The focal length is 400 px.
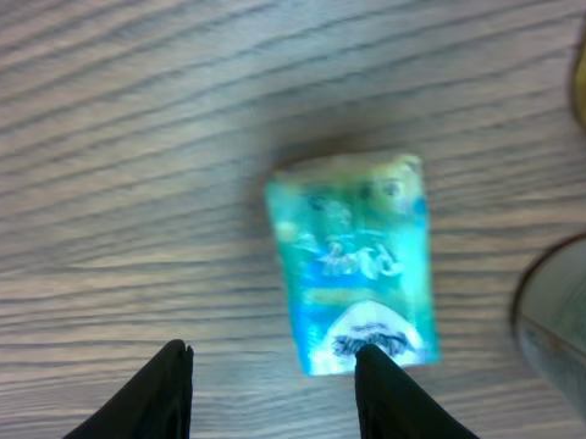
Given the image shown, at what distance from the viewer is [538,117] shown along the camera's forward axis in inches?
5.62

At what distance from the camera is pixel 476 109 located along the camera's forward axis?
143 mm

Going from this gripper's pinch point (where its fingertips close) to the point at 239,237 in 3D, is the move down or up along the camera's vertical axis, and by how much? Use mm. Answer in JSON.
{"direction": "up", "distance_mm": 27}

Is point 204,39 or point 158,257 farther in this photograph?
point 158,257

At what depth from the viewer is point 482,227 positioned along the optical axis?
15.3 cm

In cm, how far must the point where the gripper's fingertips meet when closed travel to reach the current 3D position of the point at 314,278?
3.7

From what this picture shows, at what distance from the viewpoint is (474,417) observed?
0.175 m

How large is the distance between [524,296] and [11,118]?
209 millimetres

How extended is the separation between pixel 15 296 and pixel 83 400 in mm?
57

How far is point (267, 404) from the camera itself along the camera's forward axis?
17.7 cm

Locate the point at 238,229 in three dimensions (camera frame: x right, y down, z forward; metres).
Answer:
(-0.022, 0.004, 0.157)

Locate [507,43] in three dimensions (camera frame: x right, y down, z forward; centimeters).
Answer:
(7.4, -6.1, 13.7)

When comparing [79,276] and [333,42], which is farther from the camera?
[79,276]

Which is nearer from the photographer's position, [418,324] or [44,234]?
[418,324]

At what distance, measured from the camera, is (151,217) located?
15.7 centimetres

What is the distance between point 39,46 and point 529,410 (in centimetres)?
24.7

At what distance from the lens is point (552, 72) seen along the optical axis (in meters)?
0.139

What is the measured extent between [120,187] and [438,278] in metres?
0.132

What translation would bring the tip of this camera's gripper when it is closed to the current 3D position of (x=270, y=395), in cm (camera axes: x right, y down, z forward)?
(-0.8, 4.4, 8.1)

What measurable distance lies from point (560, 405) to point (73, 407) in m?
0.218

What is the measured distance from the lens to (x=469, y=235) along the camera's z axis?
15.4cm

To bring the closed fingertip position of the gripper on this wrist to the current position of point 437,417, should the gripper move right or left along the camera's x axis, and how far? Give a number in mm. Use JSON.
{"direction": "right", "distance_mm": 25}

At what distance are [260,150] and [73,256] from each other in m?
0.090

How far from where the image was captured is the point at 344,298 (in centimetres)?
12.9

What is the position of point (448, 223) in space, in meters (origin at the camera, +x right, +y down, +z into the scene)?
(0.060, 0.002, 0.154)
